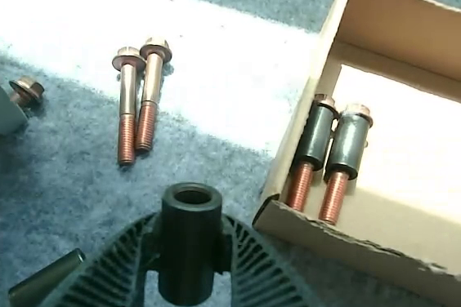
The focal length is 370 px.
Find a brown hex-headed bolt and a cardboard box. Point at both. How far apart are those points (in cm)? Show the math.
Brown hex-headed bolt: pixel (342, 169), depth ≈ 19.8 cm
Cardboard box: pixel (387, 55), depth ≈ 25.3 cm
Difference across the image ≈ 9.1 cm
Depth difference = 25.3 - 19.8 = 5.5 cm
Distance = sqrt(difference across the image^2 + depth difference^2) = sqrt(9.1^2 + 5.5^2) = 10.6 cm
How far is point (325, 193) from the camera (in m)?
0.20
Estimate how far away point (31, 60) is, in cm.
23.3
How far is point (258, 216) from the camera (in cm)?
17.9
